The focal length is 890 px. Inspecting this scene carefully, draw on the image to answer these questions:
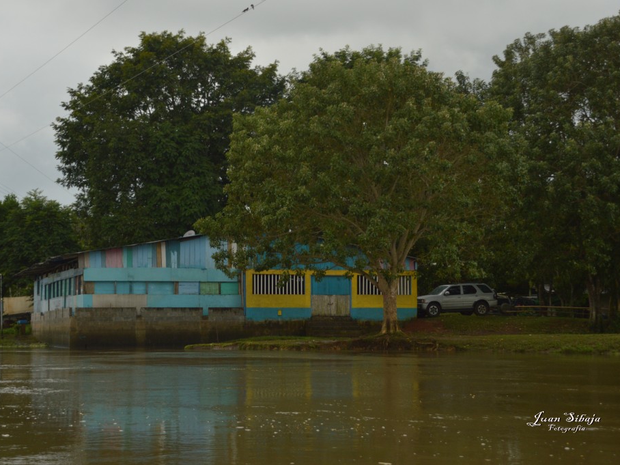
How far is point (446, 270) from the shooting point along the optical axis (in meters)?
33.1

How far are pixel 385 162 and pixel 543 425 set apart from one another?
20.2 meters

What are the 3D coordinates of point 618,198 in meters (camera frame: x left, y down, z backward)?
(-12.17, -1.35, -35.35)

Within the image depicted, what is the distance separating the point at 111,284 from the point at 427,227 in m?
17.6

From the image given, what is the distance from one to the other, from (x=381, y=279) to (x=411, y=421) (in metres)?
23.2

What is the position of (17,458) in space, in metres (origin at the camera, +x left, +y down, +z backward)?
(2.51, 1.94, -7.61)

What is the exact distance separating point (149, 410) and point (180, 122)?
149ft

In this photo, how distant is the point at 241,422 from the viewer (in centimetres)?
987

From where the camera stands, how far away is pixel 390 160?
2871 centimetres

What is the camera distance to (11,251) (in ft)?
196

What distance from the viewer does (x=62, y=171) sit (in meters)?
59.9

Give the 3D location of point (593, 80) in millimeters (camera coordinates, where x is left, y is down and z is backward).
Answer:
(-11524, -6173, -36435)

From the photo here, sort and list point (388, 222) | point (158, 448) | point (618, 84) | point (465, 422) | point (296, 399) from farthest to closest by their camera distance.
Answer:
point (618, 84) > point (388, 222) > point (296, 399) > point (465, 422) > point (158, 448)

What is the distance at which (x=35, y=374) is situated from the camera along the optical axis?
18.2 m

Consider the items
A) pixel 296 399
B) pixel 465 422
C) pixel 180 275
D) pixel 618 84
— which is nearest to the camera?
pixel 465 422

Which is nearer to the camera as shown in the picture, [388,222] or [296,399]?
[296,399]

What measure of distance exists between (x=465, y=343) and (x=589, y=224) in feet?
28.3

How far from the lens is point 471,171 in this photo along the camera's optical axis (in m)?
31.1

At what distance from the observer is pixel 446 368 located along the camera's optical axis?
1901 cm

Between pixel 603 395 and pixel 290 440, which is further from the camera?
pixel 603 395

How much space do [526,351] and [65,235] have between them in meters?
40.0

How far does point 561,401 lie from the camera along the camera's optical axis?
11912 mm

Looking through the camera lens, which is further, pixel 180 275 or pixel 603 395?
pixel 180 275
